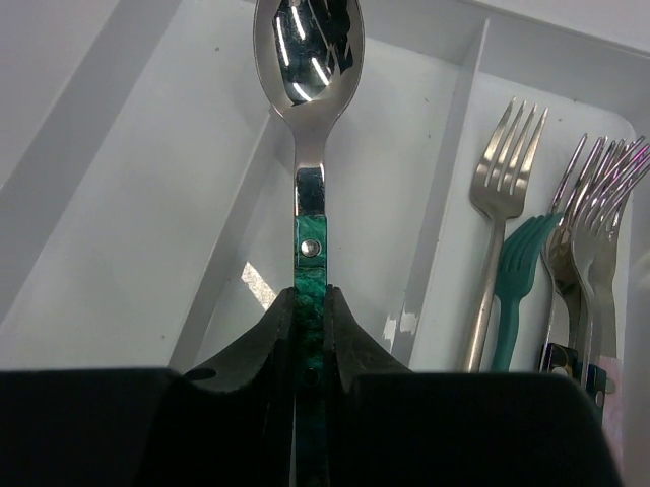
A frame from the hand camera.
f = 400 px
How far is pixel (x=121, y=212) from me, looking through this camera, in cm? 17.7 centimetres
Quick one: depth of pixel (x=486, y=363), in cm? 16.5 centimetres
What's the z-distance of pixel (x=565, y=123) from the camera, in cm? 21.0 centimetres
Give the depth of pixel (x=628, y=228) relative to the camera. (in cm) 19.0 centimetres
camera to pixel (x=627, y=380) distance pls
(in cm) 16.6 centimetres
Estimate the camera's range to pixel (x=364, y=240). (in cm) 17.9 centimetres
